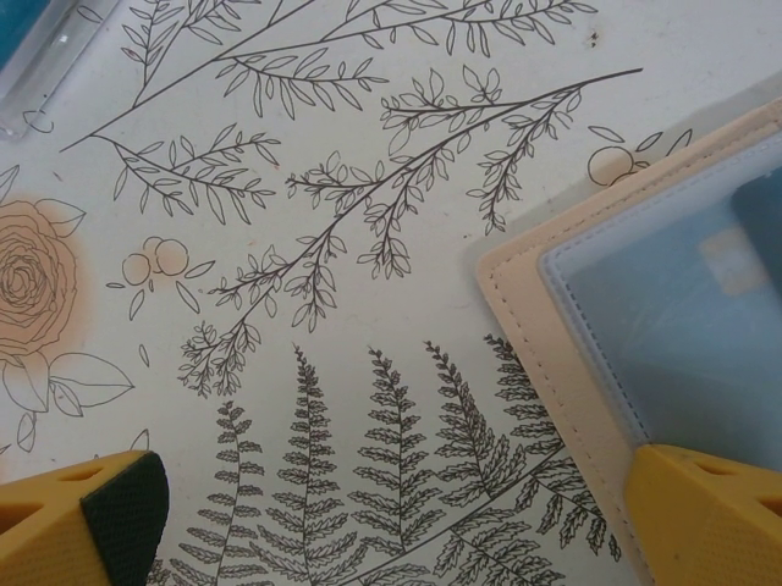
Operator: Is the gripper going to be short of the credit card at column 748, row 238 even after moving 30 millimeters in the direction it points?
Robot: no
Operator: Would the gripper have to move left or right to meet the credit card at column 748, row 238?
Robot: right
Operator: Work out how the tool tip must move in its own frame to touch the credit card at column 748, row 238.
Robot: right by 65 millimeters, up by 43 millimeters and forward by 15 millimeters
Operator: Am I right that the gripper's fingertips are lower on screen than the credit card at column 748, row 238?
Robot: yes
